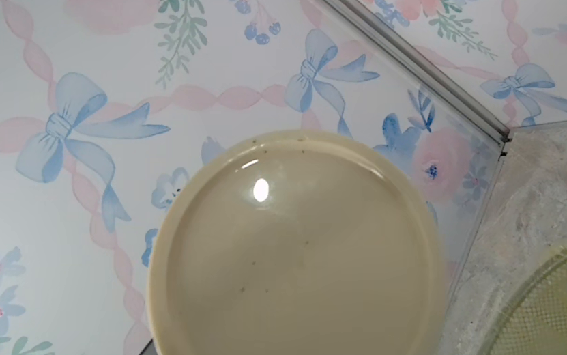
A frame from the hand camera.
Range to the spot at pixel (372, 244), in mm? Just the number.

121

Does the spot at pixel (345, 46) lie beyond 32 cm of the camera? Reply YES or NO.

YES

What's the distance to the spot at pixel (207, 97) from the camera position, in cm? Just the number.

70.7

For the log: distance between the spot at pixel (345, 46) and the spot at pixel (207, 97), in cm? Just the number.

26.1

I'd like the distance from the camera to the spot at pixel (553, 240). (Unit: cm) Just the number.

65.1

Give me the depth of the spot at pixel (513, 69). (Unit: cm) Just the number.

70.3

